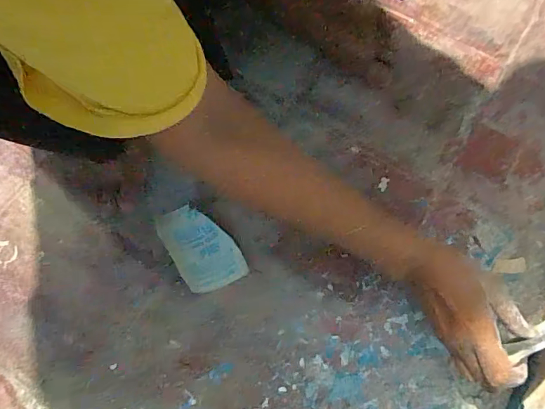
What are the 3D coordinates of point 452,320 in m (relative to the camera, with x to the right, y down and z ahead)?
(0.155, 0.100, 0.374)

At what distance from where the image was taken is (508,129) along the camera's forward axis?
0.517 meters

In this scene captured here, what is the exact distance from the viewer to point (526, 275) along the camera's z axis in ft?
1.486

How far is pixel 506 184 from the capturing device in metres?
0.490

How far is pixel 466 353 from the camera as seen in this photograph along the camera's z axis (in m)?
0.364

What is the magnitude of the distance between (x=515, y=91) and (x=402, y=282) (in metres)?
0.287

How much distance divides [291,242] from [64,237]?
24.8cm

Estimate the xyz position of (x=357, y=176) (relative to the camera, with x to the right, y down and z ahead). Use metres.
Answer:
(0.096, -0.032, 0.493)

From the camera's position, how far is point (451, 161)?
506 mm

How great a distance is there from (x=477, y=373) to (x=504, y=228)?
17.6cm

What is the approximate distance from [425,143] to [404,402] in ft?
0.934

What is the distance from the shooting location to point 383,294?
44.9 cm

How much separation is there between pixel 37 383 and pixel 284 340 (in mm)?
242

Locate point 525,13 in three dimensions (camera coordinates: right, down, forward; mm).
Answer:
(333, -250, 569)

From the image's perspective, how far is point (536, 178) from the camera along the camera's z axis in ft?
1.614

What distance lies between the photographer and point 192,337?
43.8 centimetres

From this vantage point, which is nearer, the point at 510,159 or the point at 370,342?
the point at 370,342

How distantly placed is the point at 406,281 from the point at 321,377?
0.434ft

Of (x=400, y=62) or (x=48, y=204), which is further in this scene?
(x=400, y=62)

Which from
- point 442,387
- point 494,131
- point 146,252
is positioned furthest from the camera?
point 494,131

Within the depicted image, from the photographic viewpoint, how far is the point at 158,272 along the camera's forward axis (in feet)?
1.499

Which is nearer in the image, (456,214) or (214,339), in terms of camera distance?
(214,339)

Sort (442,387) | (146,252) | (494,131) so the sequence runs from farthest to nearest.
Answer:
(494,131), (146,252), (442,387)
